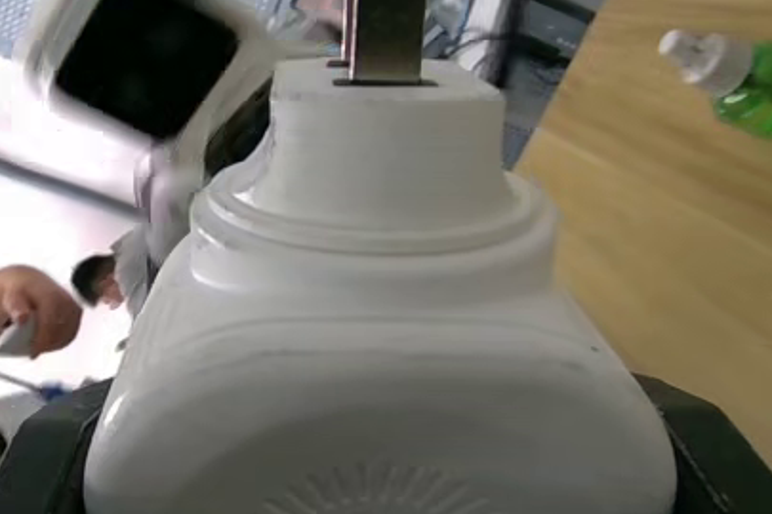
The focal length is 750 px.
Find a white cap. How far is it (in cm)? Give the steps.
Position in the image: (715, 61)
Edge pixels: (702, 89), (708, 34)
Size in the image = √((708 - 702)² + (89 - 34)²) = 55 px
Real size ≈ 2.8 cm
Depth = focal length · real size / size in the image = 750 · 2.8 / 55 = 38.2 cm
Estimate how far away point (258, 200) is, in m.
0.07
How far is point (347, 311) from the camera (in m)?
0.07
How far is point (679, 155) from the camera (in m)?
0.49
